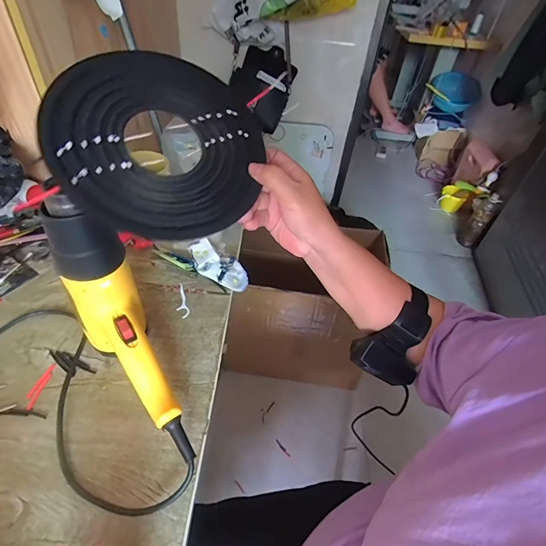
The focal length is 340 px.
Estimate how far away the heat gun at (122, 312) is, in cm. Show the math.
Edge pixels: (101, 222), (186, 462)
Real size ~ 24.2 cm
Apparent size = sqrt((186 - 101)**2 + (462 - 222)**2) = 255 px
Distance from the camera = focal length * real size / apparent size = 340 * 24.2 / 255 = 32.3 cm
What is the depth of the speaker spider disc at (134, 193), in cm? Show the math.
Edge pixels: (38, 145), (264, 145)
Real size ~ 19.6 cm
Apparent size = 264 - 38 = 226 px
Distance from the camera = focal length * real size / apparent size = 340 * 19.6 / 226 = 29.5 cm
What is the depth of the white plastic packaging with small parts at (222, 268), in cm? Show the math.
Edge pixels: (190, 245), (246, 287)
Real size ~ 11.6 cm
Apparent size = sqrt((246 - 190)**2 + (287 - 245)**2) = 70 px
Distance from the camera = focal length * real size / apparent size = 340 * 11.6 / 70 = 56.3 cm
